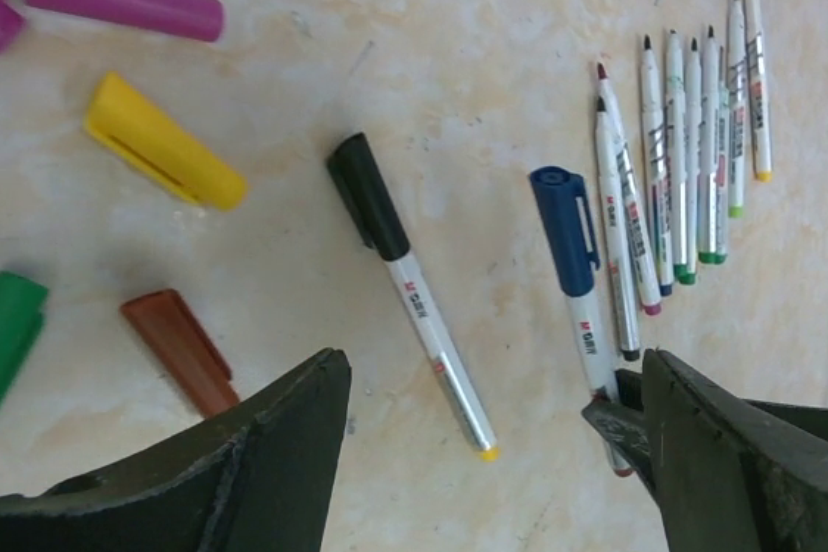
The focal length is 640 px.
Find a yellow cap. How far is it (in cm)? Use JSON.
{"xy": [130, 124], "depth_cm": 14.8}
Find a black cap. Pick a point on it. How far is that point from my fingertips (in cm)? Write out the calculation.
Where the fingertips would meet: at (493, 366), depth ~ 14.9 cm
Black cap: at (351, 164), depth ~ 19.4 cm
Ahead = object depth - fingertip depth = 19.4 - 14.9 = 4.5 cm
Right of the fingertips ~ -4.3 cm
Down from the fingertips ~ -5.6 cm
Distance = sqrt(ahead**2 + right**2 + down**2) = sqrt(4.5**2 + (-4.3)**2 + (-5.6)**2) = 8.4 cm
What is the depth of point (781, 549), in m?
0.078
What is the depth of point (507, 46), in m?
0.246
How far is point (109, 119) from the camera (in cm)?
14.5
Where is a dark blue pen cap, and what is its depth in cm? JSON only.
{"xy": [559, 187], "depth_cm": 17.4}
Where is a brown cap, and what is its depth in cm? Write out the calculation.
Position in the image: (164, 323)
Opposite edges: (165, 366), (205, 334)
Size in pixels = sqrt((205 - 165)**2 + (366 - 334)**2) = 51 px
Physical size ~ 1.3 cm
Depth = focal length * physical size / size in pixels = 640 * 1.3 / 51 = 16.3 cm
